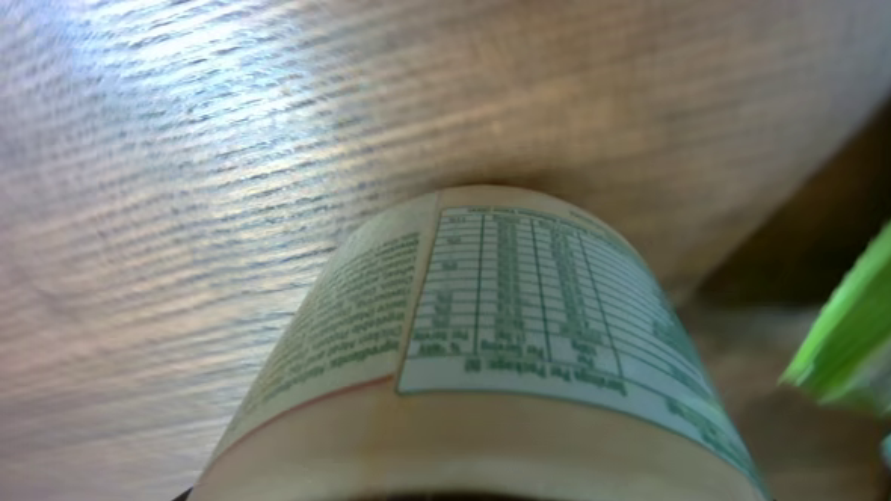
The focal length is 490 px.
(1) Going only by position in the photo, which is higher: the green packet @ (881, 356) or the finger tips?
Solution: The green packet @ (881, 356) is higher in the photo.
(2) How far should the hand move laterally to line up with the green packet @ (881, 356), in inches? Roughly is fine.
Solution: 3 in right, more or less.
